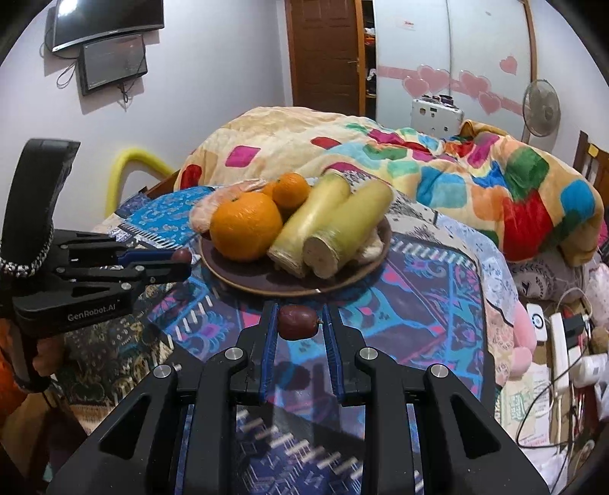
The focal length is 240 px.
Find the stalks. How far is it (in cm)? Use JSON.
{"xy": [343, 229], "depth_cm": 16.0}
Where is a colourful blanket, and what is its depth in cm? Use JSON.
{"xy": [457, 171], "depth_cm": 46.4}
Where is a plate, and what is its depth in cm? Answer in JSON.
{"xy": [267, 284], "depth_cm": 18.8}
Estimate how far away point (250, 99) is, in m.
1.836
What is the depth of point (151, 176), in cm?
118.6
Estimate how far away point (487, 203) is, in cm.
36.3
